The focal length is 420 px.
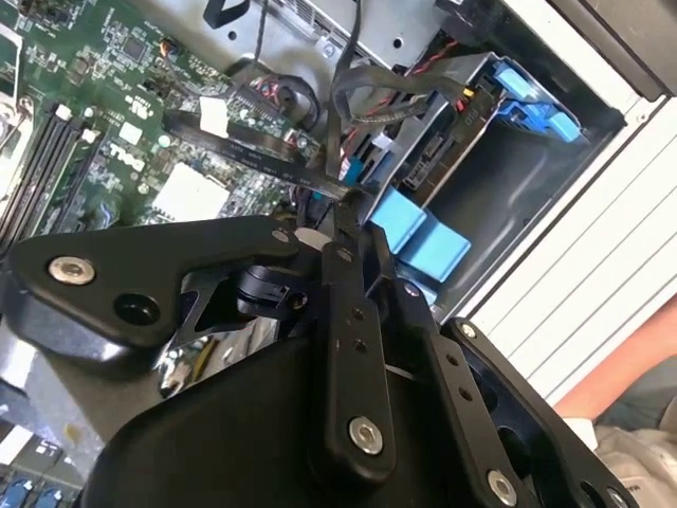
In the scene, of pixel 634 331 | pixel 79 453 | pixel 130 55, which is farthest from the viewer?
pixel 634 331

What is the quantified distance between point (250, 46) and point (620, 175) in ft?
1.097

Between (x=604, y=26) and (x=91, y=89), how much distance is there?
0.307 m

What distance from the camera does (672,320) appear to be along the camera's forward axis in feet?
1.700

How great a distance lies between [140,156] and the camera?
1.020ft

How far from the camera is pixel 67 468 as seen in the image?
295 millimetres

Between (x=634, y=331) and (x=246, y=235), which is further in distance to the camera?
(x=634, y=331)

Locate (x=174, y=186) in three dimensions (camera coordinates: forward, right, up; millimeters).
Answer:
(313, -123, 50)

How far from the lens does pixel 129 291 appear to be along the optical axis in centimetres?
7.0

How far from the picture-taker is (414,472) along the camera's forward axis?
0.069m

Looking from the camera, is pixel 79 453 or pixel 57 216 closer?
pixel 79 453

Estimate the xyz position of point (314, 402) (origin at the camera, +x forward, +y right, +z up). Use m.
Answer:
(0.071, -0.004, -0.025)

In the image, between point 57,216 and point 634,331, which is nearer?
point 57,216

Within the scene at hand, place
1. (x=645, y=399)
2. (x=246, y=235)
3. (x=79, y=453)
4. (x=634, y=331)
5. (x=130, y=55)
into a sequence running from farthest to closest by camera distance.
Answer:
(x=645, y=399), (x=634, y=331), (x=130, y=55), (x=246, y=235), (x=79, y=453)

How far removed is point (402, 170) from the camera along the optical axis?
20.4 cm

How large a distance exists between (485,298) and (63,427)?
189mm

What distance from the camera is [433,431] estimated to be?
78 mm

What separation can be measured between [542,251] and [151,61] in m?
0.365

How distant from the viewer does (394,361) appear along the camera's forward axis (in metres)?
0.105

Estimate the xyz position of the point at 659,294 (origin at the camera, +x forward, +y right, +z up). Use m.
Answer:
(0.427, 0.332, -0.043)

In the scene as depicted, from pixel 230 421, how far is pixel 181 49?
0.957ft

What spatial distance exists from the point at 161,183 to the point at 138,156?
0.025 m

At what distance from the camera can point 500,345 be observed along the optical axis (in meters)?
0.431
